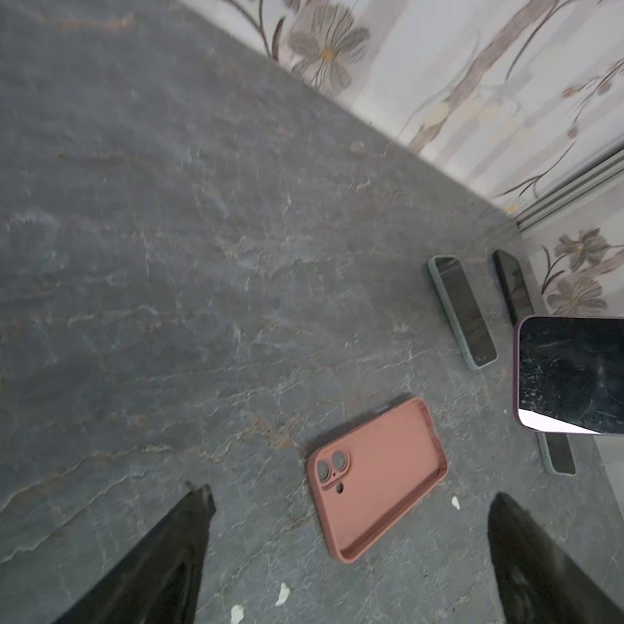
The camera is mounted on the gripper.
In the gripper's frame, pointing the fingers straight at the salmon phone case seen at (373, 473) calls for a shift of 2.3 centimetres right and 16.0 centimetres down.
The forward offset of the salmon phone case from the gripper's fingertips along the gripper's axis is 14.2 centimetres.
